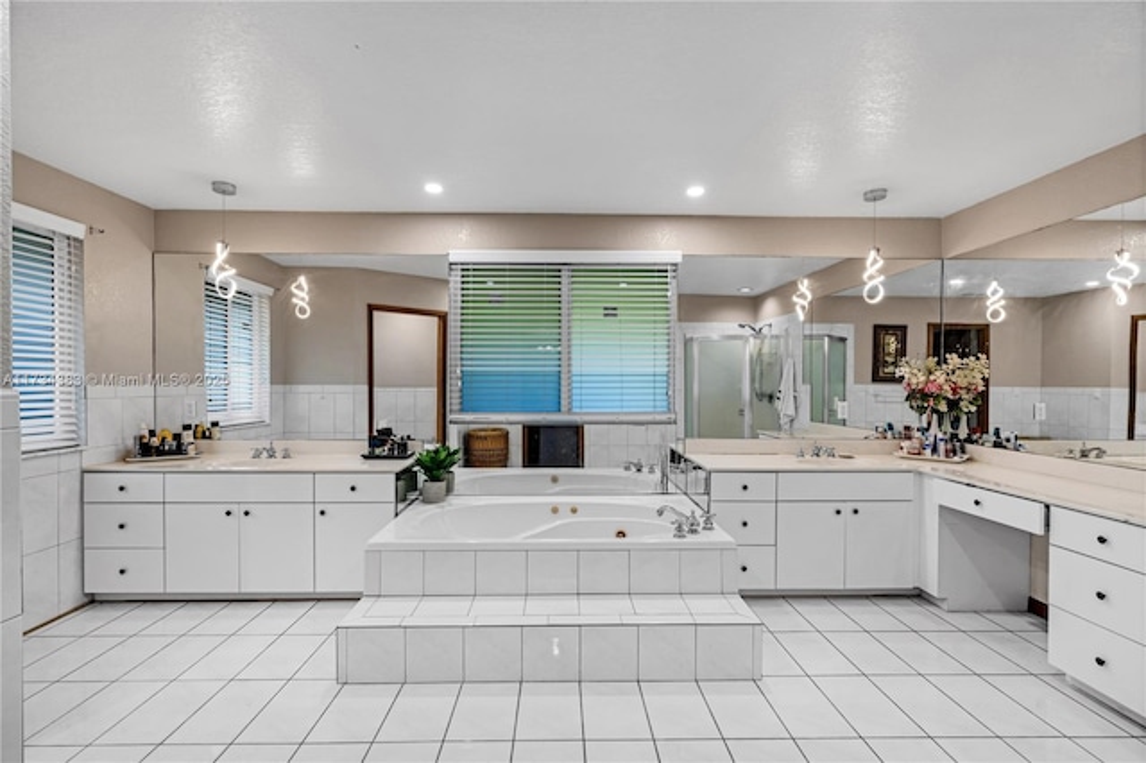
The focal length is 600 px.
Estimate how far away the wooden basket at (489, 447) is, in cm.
402.3
